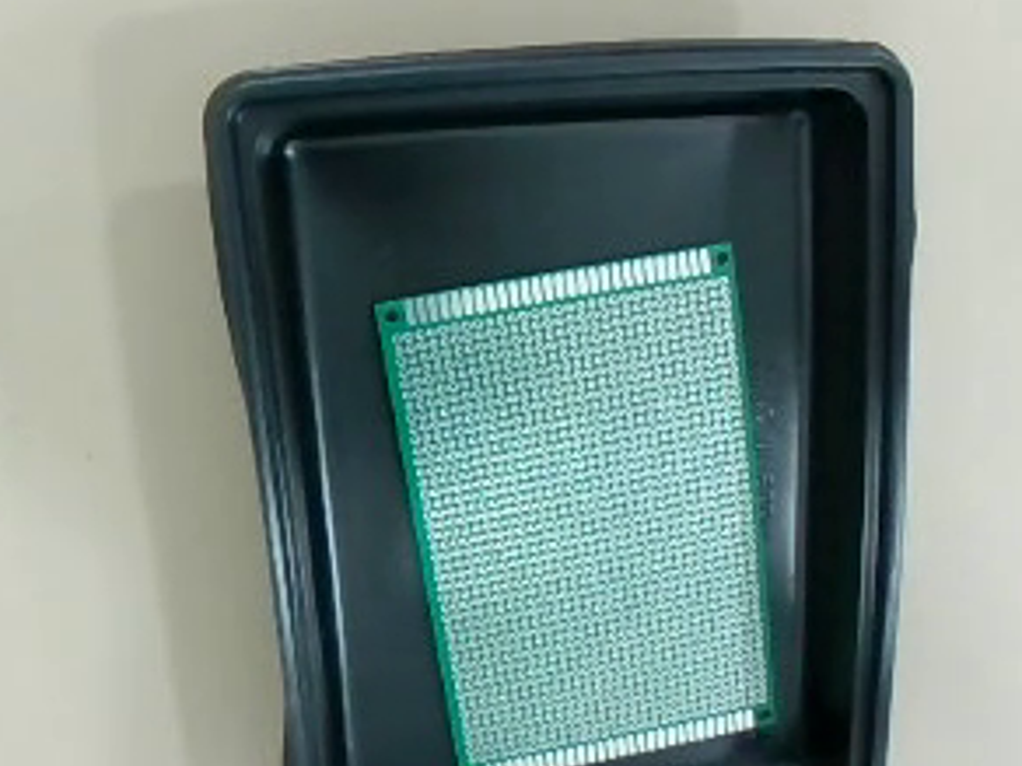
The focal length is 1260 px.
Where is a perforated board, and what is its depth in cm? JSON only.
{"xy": [579, 515], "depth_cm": 28.2}
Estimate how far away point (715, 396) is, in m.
0.275
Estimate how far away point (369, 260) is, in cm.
26.2
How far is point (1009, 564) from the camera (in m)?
0.296
